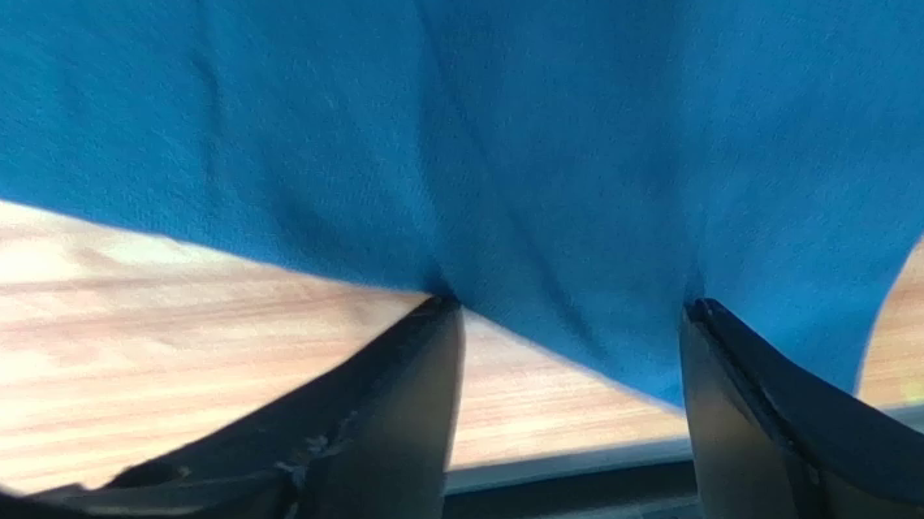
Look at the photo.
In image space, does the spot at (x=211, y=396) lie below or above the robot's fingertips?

below

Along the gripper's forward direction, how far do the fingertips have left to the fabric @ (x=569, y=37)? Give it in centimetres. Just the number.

1.3

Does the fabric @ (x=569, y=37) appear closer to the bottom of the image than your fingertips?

no

